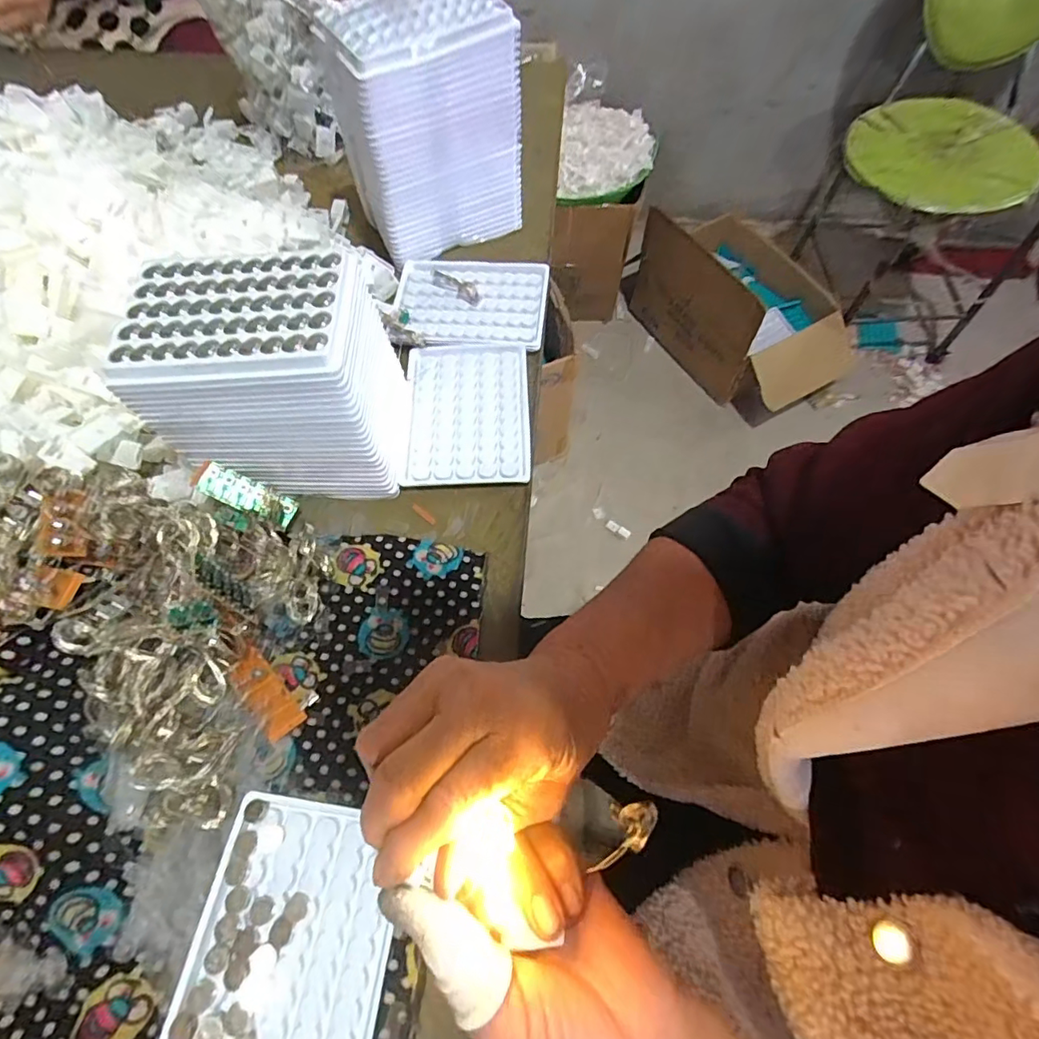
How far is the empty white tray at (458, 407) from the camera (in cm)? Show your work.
Endpoints: (466, 344), (466, 485)
Real size ≈ 10.8 cm
Apparent size = 485 - 344 = 141 px
Focal length ≈ 530 px
Depth = focal length * real size / apparent size = 530 * 10.8 / 141 = 40.6 cm
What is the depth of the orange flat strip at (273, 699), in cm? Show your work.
Endpoints: (239, 654), (293, 731)
Real size ≈ 5.5 cm
Apparent size = sqrt((293 - 239)^2 + (731 - 654)^2) = 94 px
Depth = focal length * real size / apparent size = 530 * 5.5 / 94 = 31.0 cm
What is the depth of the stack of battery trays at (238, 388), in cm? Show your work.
Endpoints: (104, 373), (404, 373)
Real size ≈ 19.5 cm
Apparent size = 404 - 104 = 300 px
Depth = focal length * real size / apparent size = 530 * 19.5 / 300 = 34.5 cm
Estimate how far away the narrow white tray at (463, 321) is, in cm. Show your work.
Endpoints: (396, 292), (546, 307)
Real size ≈ 13.0 cm
Apparent size = sqrt((546 - 396)^2 + (307 - 292)^2) = 151 px
Depth = focal length * real size / apparent size = 530 * 13.0 / 151 = 45.6 cm
